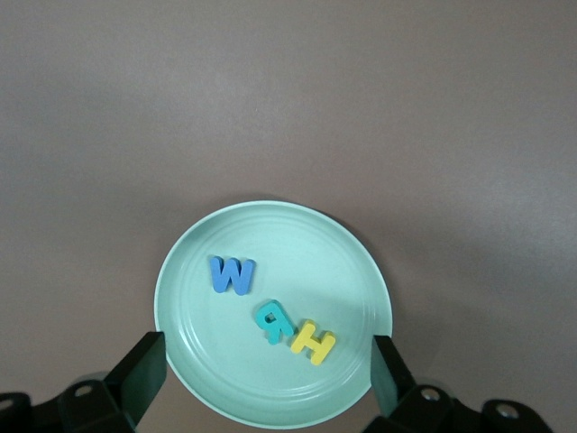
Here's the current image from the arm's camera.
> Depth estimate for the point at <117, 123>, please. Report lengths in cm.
Roughly 30.5 cm
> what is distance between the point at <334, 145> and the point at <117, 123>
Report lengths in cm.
Roughly 19.1 cm
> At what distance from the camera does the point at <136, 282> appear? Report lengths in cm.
Roughly 32.8 cm
